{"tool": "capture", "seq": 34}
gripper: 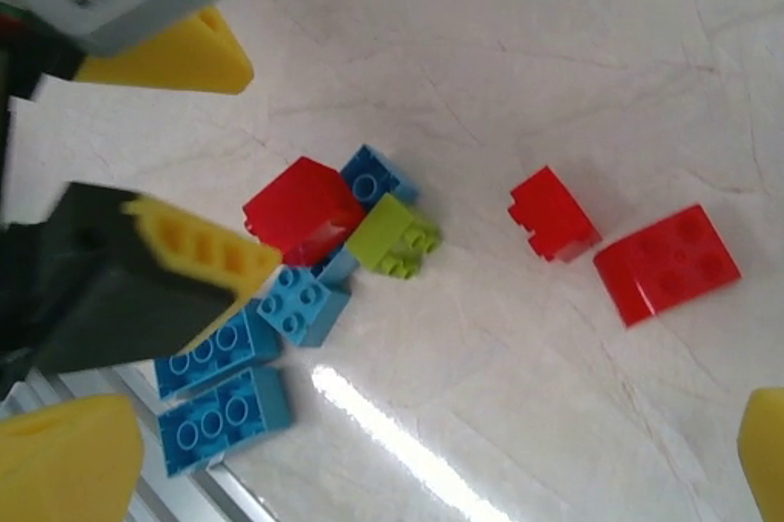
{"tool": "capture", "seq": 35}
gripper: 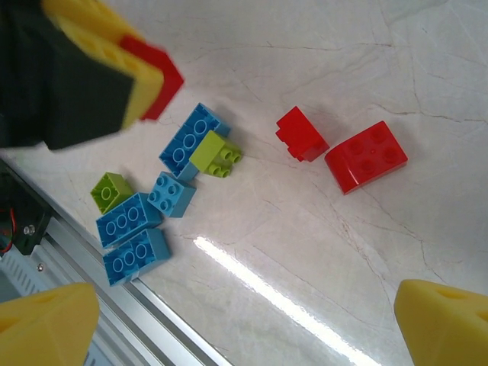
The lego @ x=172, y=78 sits 7.6 inches from the camera.
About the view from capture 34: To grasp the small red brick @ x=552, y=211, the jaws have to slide right.
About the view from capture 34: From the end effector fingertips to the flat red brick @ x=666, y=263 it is 6.4 inches.
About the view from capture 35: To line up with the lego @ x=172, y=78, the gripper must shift left.
